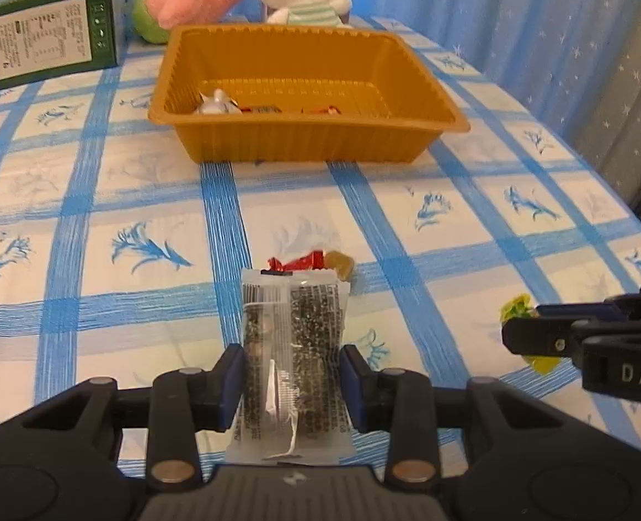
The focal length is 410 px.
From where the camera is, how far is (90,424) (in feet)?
0.23

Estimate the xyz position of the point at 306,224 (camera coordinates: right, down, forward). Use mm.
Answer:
(-11, -28, 319)

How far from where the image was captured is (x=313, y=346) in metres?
0.16

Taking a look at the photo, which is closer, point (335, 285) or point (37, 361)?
point (335, 285)

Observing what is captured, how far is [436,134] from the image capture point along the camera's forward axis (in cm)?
35.4

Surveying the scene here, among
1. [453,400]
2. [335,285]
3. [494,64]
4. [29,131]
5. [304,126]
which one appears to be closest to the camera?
[453,400]

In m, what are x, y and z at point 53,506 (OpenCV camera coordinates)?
(-0.039, 0.037, 0.044)

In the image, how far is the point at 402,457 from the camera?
66 millimetres

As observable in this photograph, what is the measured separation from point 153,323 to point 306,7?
46.5 centimetres

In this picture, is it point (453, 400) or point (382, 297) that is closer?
point (453, 400)

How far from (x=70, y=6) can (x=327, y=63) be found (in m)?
0.35

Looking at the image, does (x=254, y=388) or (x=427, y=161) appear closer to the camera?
(x=254, y=388)

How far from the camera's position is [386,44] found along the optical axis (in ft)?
1.49

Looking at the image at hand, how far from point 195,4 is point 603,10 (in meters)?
0.99

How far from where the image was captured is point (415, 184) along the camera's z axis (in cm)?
37.4

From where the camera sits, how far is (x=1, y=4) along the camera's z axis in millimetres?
340

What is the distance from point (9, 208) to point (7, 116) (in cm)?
19.4

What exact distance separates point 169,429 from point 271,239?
0.24 metres

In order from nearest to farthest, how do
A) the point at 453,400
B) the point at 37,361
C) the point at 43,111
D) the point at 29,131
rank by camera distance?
the point at 453,400 → the point at 37,361 → the point at 29,131 → the point at 43,111

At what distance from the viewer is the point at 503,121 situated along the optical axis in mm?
501

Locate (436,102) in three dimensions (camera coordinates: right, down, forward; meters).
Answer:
(0.116, -0.154, 0.374)

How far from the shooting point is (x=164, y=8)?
1.524ft

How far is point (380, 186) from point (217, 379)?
29.2cm
